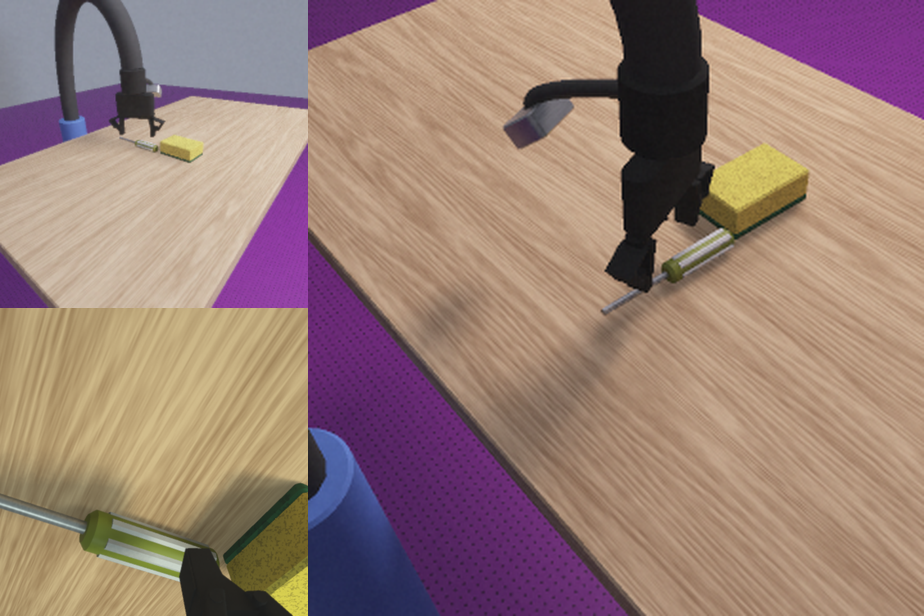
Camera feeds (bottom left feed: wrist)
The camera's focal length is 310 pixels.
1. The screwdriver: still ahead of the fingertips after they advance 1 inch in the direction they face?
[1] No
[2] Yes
1
